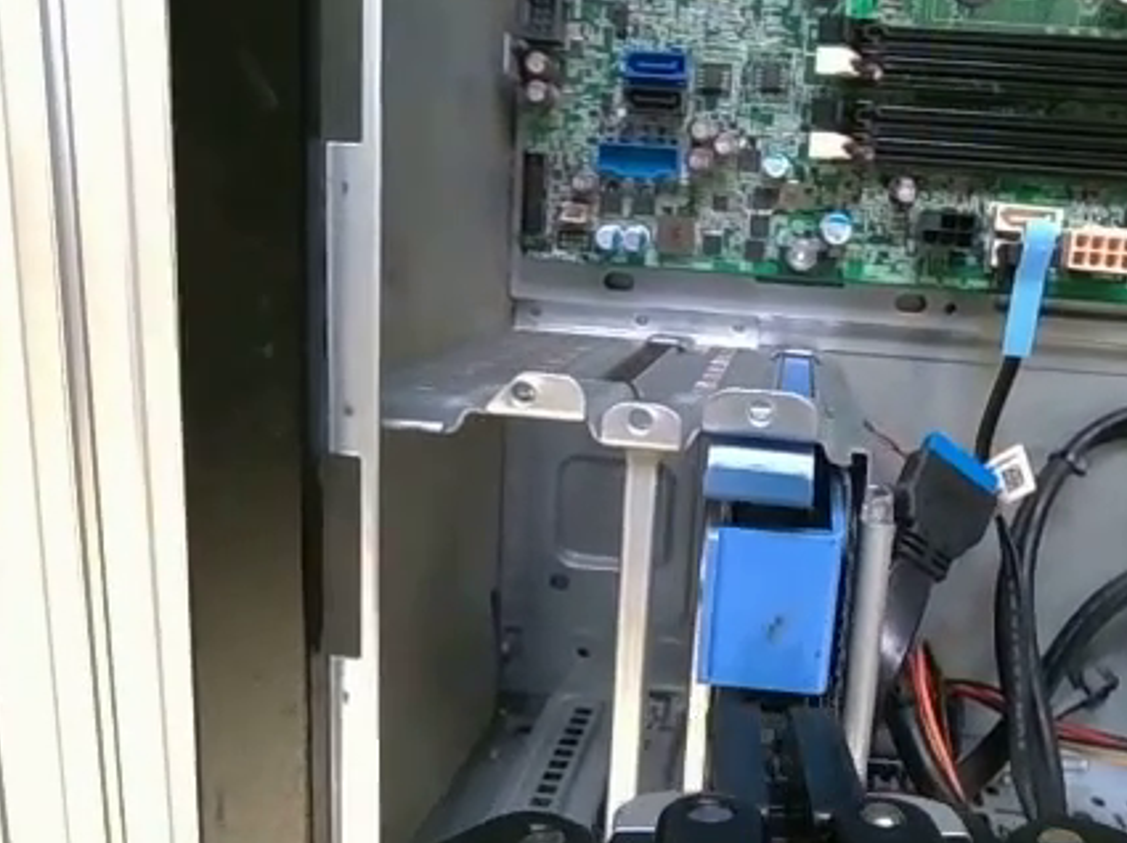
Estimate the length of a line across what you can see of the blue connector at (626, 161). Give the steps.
Physical size ≈ 2.3 cm
Edges: (597, 161), (680, 161)
Size in the image = 680 − 597 = 83 px
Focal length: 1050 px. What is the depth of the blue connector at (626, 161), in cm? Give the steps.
Depth = focal length × physical size ÷ size in the image = 1050 × 2.3 ÷ 83 = 29.1 cm
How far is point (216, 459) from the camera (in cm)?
15.3
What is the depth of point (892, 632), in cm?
23.4
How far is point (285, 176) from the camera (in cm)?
14.4
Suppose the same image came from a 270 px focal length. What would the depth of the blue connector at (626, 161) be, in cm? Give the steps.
Depth = focal length × physical size ÷ size in the image = 270 × 2.3 ÷ 83 = 7.5 cm
